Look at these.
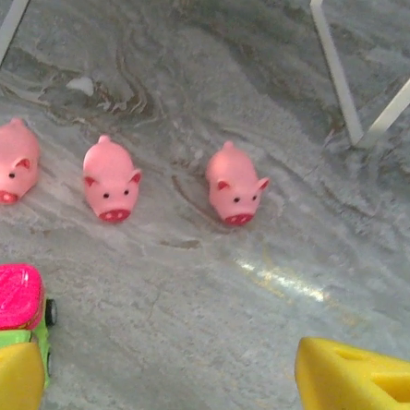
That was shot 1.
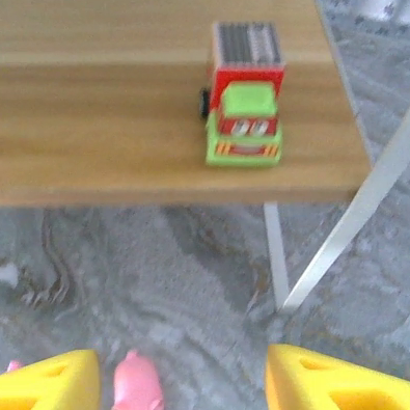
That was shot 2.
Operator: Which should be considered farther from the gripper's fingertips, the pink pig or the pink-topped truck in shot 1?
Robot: pink pig
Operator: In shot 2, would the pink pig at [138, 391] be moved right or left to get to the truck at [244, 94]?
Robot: right
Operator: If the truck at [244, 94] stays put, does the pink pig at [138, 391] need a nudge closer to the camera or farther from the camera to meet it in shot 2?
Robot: closer
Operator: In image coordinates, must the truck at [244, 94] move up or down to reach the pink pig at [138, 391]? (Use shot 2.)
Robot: down
